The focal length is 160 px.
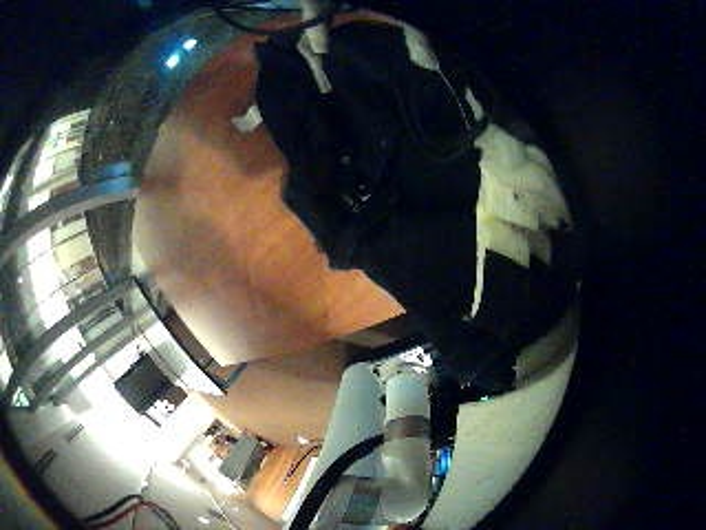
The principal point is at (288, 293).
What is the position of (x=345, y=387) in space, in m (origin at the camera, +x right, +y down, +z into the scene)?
(0.405, 0.658, 1.027)

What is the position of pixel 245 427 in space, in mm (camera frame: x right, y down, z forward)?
(-1276, 4118, 4129)

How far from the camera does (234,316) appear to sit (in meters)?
0.376

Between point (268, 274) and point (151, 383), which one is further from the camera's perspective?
point (151, 383)

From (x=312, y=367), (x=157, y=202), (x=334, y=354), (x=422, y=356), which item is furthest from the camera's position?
(x=312, y=367)

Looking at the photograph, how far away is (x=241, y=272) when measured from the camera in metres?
0.304

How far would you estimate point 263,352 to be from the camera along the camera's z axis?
39.6cm

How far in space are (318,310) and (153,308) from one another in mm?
812

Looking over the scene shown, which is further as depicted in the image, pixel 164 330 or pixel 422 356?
pixel 164 330

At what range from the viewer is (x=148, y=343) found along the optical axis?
1124 mm

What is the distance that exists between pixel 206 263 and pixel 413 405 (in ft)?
1.663

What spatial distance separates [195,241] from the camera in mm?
318

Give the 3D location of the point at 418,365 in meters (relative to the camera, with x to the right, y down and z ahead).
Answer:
(0.283, 0.155, 0.280)

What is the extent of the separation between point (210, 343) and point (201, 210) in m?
0.404

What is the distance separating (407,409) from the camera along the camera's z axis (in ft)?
0.723

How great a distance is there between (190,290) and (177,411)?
7262 millimetres

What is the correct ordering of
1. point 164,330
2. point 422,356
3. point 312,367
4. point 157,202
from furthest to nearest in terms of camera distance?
point 312,367
point 164,330
point 157,202
point 422,356

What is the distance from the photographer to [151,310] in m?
0.680

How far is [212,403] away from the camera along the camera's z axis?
4.195m

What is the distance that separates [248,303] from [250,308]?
0.011 m

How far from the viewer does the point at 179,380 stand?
1286 mm

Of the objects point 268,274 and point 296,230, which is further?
point 268,274

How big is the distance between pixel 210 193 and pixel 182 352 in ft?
2.604
